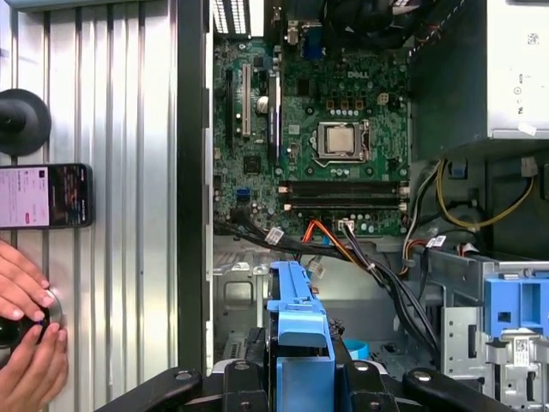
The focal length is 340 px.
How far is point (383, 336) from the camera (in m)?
0.444
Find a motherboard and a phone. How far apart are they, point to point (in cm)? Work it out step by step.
Motherboard: at (311, 124), depth ~ 42.2 cm
Phone: at (43, 196), depth ~ 41.4 cm
Difference across the image ~ 34.4 cm
Depth difference = 42.2 - 41.4 = 0.8 cm
Straight-line distance = sqrt(difference across the image**2 + depth difference**2) = sqrt(34.4**2 + 0.8**2) = 34.4 cm
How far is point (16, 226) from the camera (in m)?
0.415
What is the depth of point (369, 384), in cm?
10.0
